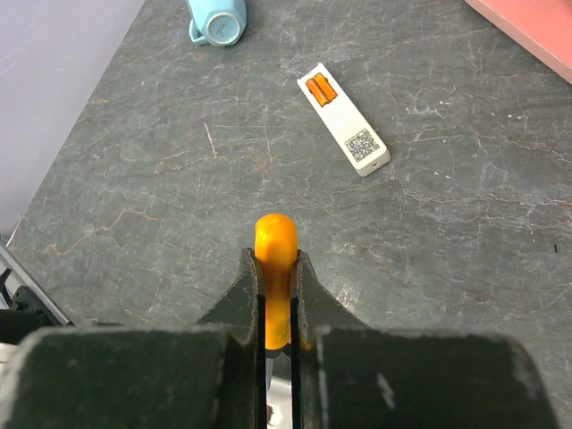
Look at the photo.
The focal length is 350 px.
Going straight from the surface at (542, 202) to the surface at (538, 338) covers 4.0 inches.
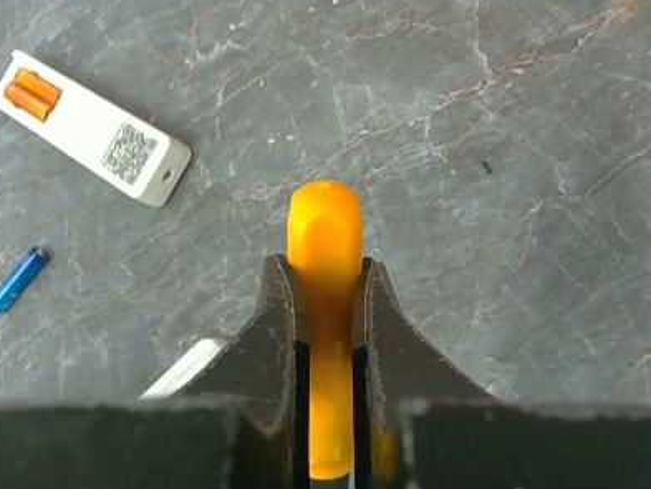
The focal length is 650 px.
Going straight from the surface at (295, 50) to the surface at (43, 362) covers 8.2 inches.
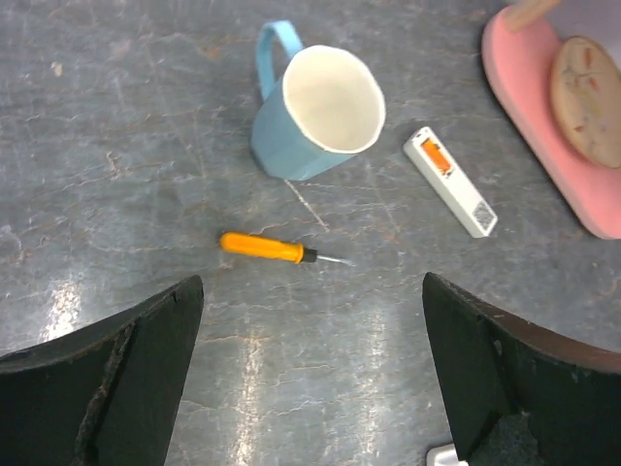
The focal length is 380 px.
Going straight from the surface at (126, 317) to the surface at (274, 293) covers 9.9 inches.
